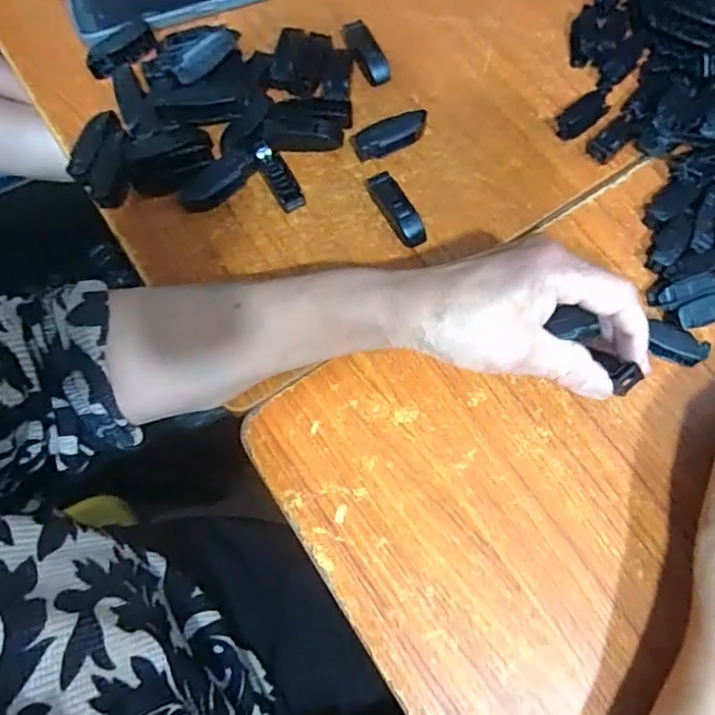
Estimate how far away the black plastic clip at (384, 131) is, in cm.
39.6
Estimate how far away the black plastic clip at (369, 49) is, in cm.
42.8
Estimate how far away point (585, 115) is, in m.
0.398
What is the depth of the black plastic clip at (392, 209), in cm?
38.0
